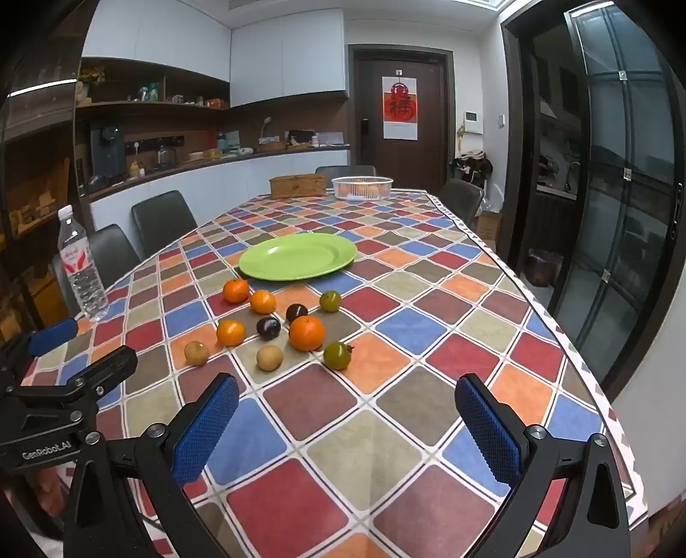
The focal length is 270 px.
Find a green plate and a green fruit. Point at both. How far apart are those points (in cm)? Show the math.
Green plate: at (313, 254), depth ~ 50.3 cm
Green fruit: at (337, 353), depth ~ 25.0 cm
Offset in the image plane ~ 14.5 cm
Depth offset = 50.3 - 25.0 = 25.3 cm
Straight-line distance = sqrt(offset in the image plane**2 + depth offset**2) = sqrt(14.5**2 + 25.3**2) = 29.2 cm
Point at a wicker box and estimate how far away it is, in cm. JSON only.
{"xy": [296, 185], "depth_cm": 110.0}
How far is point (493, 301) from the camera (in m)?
0.35
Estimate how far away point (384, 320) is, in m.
0.33
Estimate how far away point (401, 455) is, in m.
0.18
